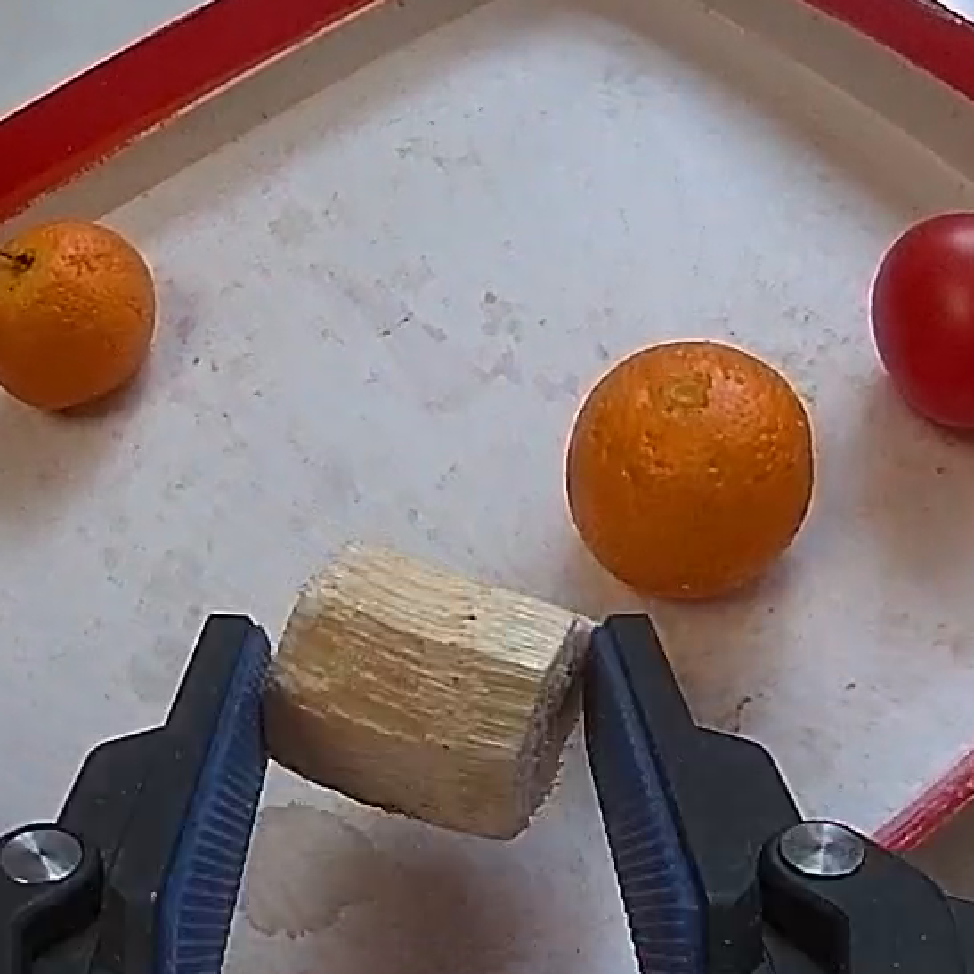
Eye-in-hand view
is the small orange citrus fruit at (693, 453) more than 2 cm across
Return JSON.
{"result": true}
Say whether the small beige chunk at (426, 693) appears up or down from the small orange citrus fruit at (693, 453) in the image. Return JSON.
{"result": "down"}
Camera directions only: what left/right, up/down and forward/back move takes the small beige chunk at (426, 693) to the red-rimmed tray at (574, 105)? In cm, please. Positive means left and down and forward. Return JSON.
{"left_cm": -3.1, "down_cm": -8.8, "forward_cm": 11.2}
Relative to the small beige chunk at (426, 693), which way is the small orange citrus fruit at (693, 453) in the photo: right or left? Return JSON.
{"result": "right"}
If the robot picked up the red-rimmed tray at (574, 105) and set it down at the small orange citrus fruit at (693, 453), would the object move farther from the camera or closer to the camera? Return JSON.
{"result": "closer"}
